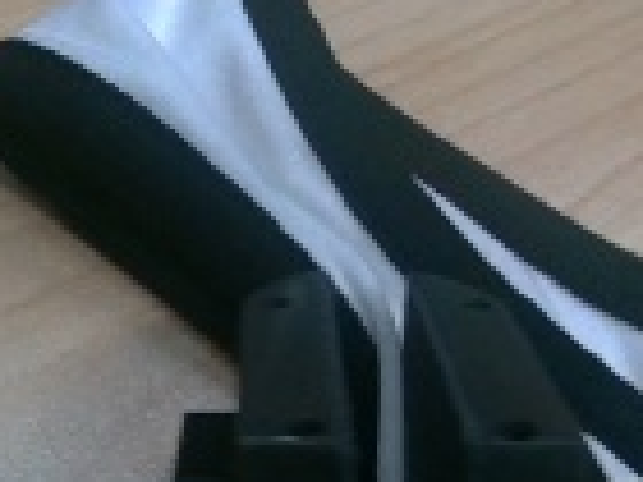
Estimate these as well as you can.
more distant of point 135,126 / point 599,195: Point 599,195.
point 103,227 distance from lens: 99 mm.
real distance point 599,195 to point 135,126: 70 mm.
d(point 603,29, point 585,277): 62 mm.
